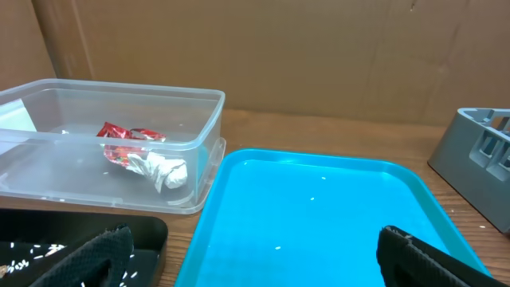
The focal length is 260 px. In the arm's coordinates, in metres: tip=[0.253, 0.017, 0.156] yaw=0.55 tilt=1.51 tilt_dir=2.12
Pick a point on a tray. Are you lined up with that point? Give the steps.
Tray: pixel (300, 208)
Spot straight below the gripper: below the picture
Gap right in the picture ≈ 0.069 m
Gap up in the picture ≈ 0.189 m
Picture right, in the arm's axes = (cos(yaw), sin(yaw)) = (cos(0.55), sin(0.55)) = (0.853, 0.523)
Picture up, in the arm's axes = (-sin(yaw), cos(yaw)) = (-0.523, 0.853)
Move = gap right × picture right + gap up × picture up = 0.069 × (0.853, 0.523) + 0.189 × (-0.523, 0.853) = (-0.040, 0.197) m
Target = tip + move = (0.253, 0.017) + (-0.040, 0.197) = (0.213, 0.214) m
Distance to move = √((-0.040)² + 0.197²) = 0.201 m
Lined up (within 0.02 m)? 0.201 ≥ 0.02, so no
